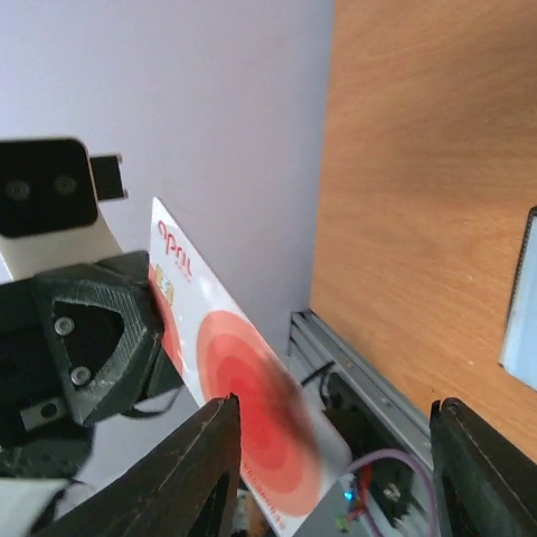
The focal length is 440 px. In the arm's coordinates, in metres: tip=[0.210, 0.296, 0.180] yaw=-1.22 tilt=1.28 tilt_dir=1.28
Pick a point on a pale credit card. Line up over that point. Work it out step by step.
Pale credit card: pixel (294, 453)
Going straight down, the gripper lands at: (335, 421)
Gap right in the picture ≈ -0.004 m
Gap up in the picture ≈ -0.007 m
Picture right, in the arm's axes = (cos(yaw), sin(yaw)) = (cos(-1.22), sin(-1.22)) = (0.344, -0.939)
Picture up, in the arm's axes = (-sin(yaw), cos(yaw)) = (0.939, 0.344)
Move = gap right × picture right + gap up × picture up = -0.004 × (0.344, -0.939) + (-0.007) × (0.939, 0.344) = (-0.008, 0.001) m
Goal = tip + move = (0.210, 0.296) + (-0.008, 0.001) = (0.202, 0.297) m
Length of the move = √((-0.008)² + 0.001²) = 0.008 m
Lined up to begin with (within 0.02 m)? 0.008 < 0.02, so yes
